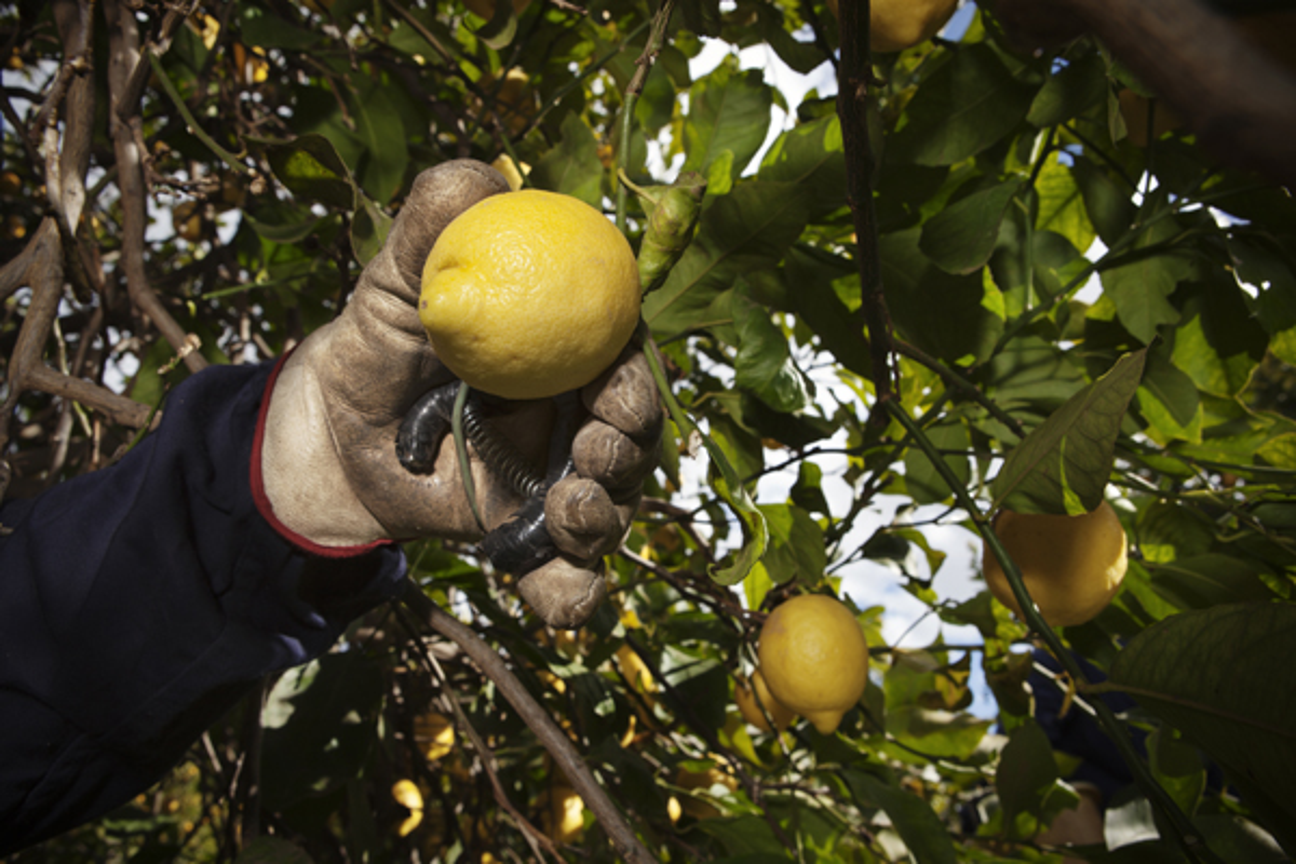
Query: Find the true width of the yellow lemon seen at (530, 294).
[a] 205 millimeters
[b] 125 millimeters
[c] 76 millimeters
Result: c
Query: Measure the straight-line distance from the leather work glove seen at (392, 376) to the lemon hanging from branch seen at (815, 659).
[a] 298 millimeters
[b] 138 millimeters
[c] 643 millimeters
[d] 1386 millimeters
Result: a
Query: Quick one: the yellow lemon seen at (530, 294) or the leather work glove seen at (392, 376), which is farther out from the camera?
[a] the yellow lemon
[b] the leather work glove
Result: b
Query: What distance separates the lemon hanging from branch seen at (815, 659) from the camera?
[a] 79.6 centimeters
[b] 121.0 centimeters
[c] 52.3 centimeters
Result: c
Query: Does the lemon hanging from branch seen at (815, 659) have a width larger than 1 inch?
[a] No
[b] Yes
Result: b
